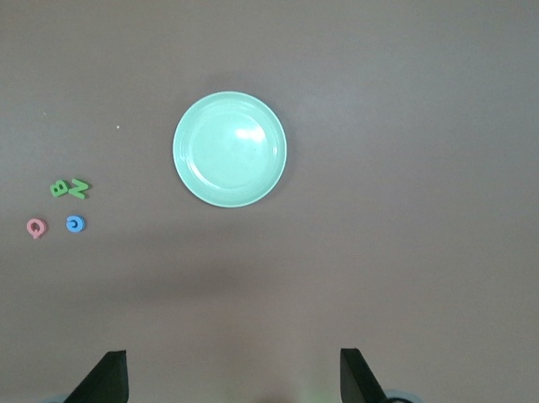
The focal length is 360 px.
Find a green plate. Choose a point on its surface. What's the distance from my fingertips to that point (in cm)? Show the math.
Where the fingertips would meet: pixel (233, 356), depth ≈ 16.4 cm
Green plate: pixel (229, 143), depth ≈ 64.8 cm
Forward = object depth − fingertip depth = 64.8 − 16.4 = 48.4 cm
Right of the fingertips ≈ -3.9 cm
Down from the fingertips ≈ -20.5 cm
Total distance = √(forward² + right² + down²) = √(48.4² + (-3.9)² + (-20.5)²) = 52.7 cm
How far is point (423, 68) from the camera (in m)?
0.62
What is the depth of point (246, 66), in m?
0.63
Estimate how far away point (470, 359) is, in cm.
72.2
